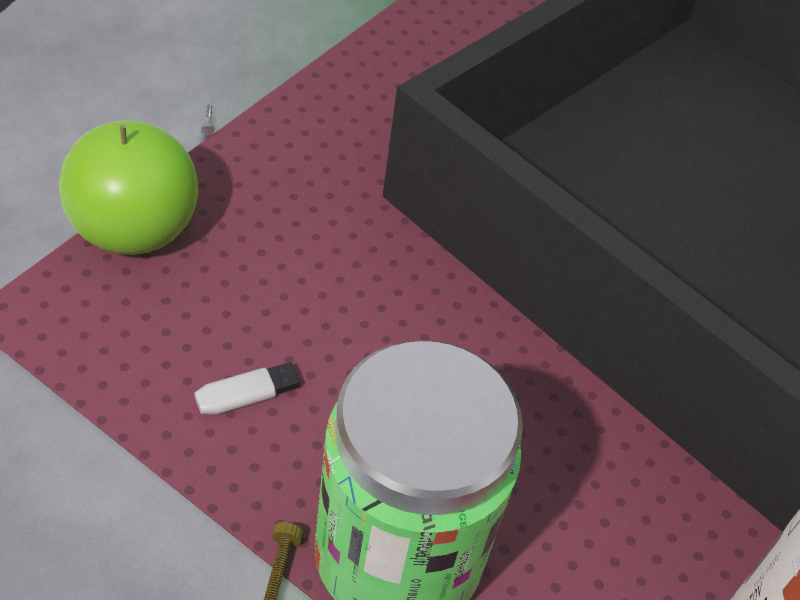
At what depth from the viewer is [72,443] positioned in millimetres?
506

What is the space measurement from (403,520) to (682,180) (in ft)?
1.036

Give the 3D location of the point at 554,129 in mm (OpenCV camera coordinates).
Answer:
(85, -94, 652)

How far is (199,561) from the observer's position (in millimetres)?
479

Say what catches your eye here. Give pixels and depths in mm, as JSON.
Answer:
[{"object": "jar", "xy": [416, 474], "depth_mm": 388}]

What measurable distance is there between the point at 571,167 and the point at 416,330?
14.1 cm

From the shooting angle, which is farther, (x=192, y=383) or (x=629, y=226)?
(x=629, y=226)

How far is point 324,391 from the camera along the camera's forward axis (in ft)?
1.754

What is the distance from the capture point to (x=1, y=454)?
50.0 cm

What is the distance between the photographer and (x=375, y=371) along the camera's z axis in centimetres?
41.1

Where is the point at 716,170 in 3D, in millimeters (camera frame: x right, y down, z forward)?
(172, -70, 645)

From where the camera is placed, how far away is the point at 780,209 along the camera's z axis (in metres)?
0.632

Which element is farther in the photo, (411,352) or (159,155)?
(159,155)

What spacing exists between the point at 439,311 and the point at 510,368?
1.77 inches

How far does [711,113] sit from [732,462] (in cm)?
24.0

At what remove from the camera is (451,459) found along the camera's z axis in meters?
0.393

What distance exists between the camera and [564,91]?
661mm

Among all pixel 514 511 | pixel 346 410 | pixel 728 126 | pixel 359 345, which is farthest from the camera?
pixel 728 126
